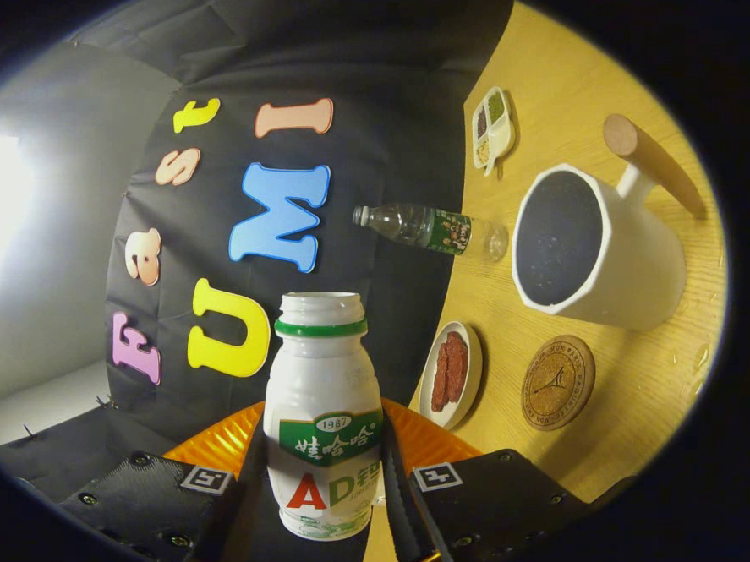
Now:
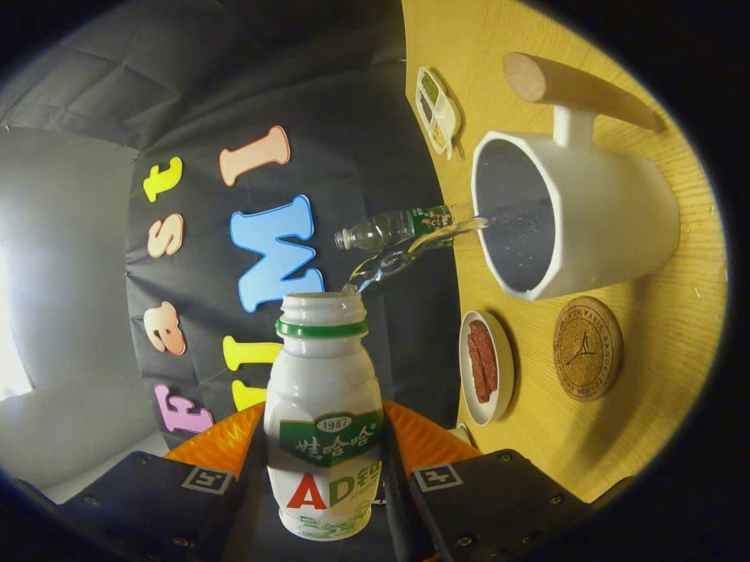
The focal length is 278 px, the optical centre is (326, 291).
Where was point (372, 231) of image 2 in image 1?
[390, 217]
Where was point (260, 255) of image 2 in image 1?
[264, 209]
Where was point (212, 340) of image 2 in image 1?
[187, 278]
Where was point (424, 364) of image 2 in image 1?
[383, 358]
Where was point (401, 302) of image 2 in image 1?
[385, 292]
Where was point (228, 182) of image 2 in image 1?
[258, 134]
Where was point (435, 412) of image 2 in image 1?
hidden
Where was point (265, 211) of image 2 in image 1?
[284, 170]
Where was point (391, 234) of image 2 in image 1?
[408, 225]
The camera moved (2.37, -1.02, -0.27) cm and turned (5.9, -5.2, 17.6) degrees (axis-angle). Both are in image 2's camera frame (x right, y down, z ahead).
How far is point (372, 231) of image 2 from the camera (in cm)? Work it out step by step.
Same point in image 1: (390, 217)
Lens distortion: too large to triangulate
Depth by eye ≈ 31.5 cm
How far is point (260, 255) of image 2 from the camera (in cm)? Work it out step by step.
Same point in image 1: (264, 209)
Lens distortion: too large to triangulate
Depth by eye ≈ 81.9 cm
